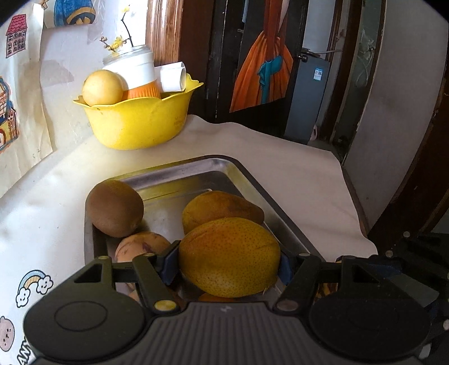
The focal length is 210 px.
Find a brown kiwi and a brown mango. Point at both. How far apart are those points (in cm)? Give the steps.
Brown kiwi: pixel (114, 208), depth ≈ 16.8 cm
Brown mango: pixel (222, 206), depth ≈ 16.8 cm
Gap across the image ≈ 9.7 cm
Depth gap = 16.8 − 16.8 = 0.0 cm
Total distance = √(gap across the image² + depth gap²) = √(9.7² + 0.0²) = 9.7 cm
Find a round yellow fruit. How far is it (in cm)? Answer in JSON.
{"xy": [102, 88], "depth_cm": 19.9}
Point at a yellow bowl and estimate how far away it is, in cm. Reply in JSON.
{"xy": [140, 121], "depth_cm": 25.3}
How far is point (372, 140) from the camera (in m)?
1.024
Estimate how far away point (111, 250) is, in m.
0.175
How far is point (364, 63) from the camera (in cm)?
139.9
